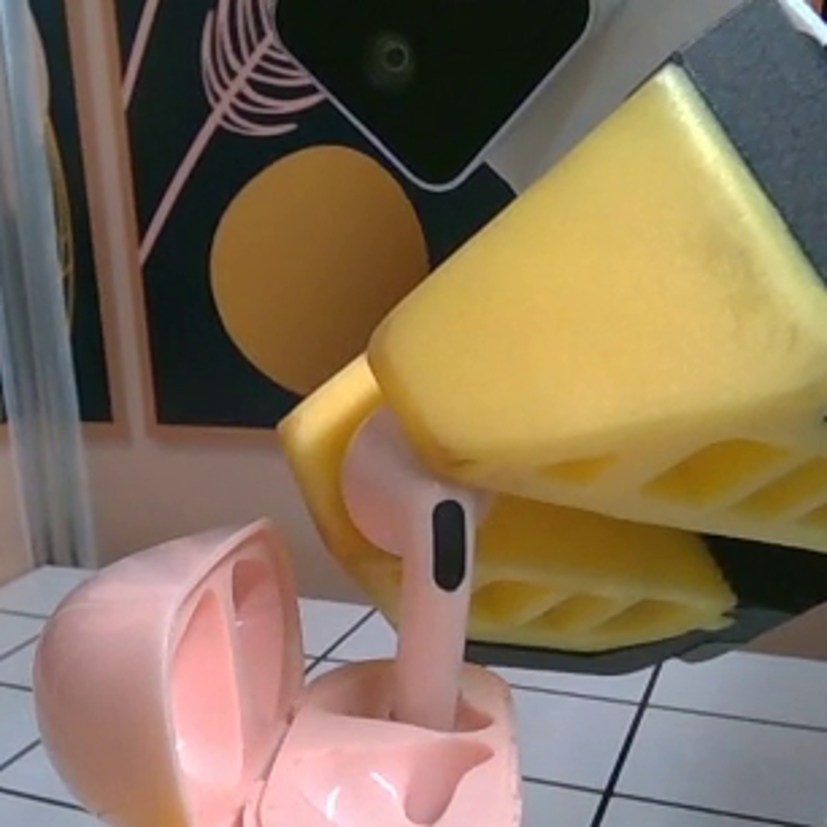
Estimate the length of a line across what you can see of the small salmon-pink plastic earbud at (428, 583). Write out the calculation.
Real size ≈ 2.7 cm
Opposite edges: (393, 415), (456, 711)
Apparent size = √((456 − 393)² + (711 − 415)²) = 303 px
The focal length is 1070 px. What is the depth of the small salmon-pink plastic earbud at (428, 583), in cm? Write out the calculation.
Depth = focal length × real size / apparent size = 1070 × 2.7 / 303 = 9.5 cm
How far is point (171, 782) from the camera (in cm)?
7.4
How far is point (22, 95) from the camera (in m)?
0.816
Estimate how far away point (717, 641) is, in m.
0.146
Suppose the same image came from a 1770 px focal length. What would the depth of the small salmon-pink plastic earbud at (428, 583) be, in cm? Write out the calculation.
Depth = focal length × real size / apparent size = 1770 × 2.7 / 303 = 15.8 cm
